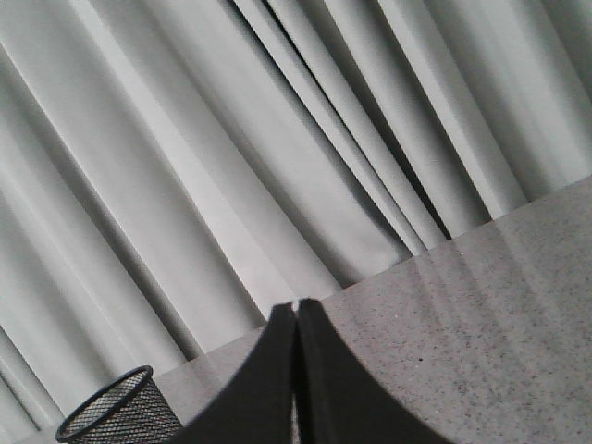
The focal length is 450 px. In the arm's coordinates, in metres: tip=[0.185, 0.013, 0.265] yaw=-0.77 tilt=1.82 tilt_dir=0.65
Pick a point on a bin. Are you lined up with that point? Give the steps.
Bin: at (118, 413)
Spot straight below the gripper: below the image
Gap right in the image ≈ -0.201 m
Gap up in the image ≈ 0.246 m
Image right, in the arm's axes = (cos(yaw), sin(yaw)) = (cos(-0.77), sin(-0.77)) = (0.718, -0.696)
Image up, in the arm's axes = (-sin(yaw), cos(yaw)) = (0.696, 0.718)
Move = gap right * image right + gap up * image up = -0.201 * (0.718, -0.696) + 0.246 * (0.696, 0.718) = (0.027, 0.317) m
Target = tip + move = (0.185, 0.013) + (0.027, 0.317) = (0.212, 0.330) m
Distance to move = sqrt(0.027^2 + 0.317^2) = 0.318 m
Lined up (within 0.02 m)? 0.318 >= 0.02, so no
